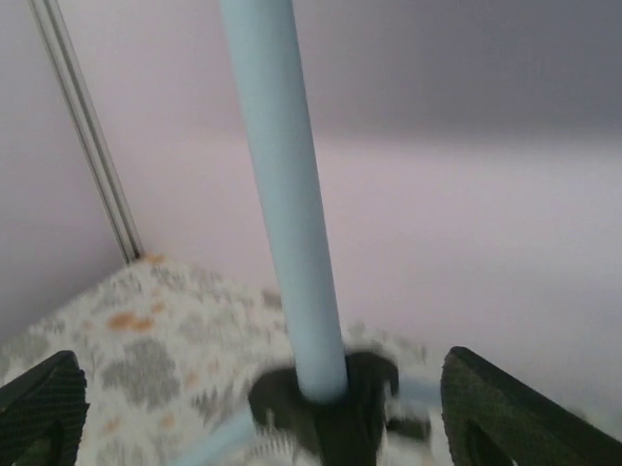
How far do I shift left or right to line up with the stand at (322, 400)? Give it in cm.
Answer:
2.1 cm to the right.
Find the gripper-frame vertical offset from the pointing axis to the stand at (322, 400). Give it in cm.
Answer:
6.0 cm down.
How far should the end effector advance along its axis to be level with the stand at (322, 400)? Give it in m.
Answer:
0.050 m.
